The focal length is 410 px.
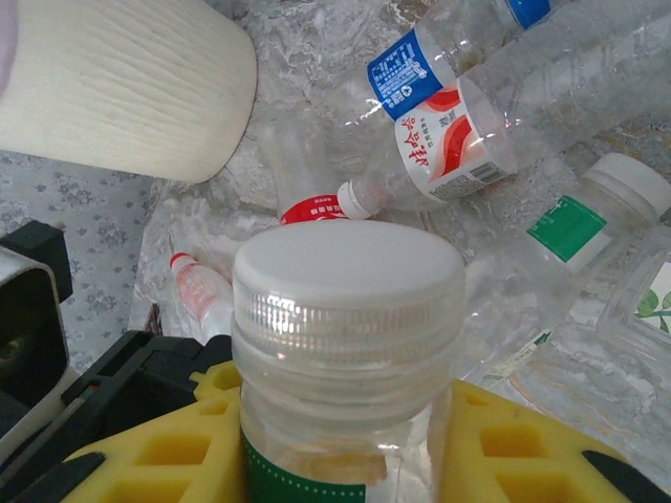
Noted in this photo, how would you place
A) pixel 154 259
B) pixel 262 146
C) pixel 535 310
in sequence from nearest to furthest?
pixel 535 310
pixel 262 146
pixel 154 259

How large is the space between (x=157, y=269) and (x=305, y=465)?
0.630 m

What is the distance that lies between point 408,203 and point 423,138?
48mm

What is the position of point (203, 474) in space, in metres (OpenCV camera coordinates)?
(-0.019, 0.032, 0.058)

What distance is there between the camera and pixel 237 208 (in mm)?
495

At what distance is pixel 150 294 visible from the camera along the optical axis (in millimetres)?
637

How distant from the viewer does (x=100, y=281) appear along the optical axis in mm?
694

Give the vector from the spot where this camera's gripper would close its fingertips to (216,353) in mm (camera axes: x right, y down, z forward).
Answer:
(-42, -1, 46)

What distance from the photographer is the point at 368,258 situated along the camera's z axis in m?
0.070

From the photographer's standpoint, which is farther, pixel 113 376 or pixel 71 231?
pixel 71 231

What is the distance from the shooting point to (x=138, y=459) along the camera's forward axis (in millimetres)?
63

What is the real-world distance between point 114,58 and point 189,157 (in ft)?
0.449

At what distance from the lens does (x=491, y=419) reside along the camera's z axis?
0.073 m

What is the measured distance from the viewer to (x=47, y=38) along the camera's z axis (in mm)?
323

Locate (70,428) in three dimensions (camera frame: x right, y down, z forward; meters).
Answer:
(-0.076, 0.050, 0.115)

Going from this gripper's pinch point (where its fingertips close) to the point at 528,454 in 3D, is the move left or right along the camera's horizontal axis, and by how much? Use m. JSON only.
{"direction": "right", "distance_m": 0.031}

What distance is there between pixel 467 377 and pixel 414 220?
0.464 ft

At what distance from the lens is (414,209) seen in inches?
11.35

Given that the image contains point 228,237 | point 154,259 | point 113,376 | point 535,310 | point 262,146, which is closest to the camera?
point 113,376

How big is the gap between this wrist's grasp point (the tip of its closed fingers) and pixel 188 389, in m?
0.058

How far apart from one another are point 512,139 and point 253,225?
311 millimetres

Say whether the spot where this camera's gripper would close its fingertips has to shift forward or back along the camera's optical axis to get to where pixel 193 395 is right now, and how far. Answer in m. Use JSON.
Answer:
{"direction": "forward", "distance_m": 0.032}

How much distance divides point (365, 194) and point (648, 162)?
0.553 ft

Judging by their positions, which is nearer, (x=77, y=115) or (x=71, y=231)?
(x=77, y=115)

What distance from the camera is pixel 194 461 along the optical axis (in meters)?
0.070

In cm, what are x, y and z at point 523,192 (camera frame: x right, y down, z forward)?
(12.2, -3.9, 26.7)

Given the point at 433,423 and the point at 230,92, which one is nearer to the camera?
the point at 433,423
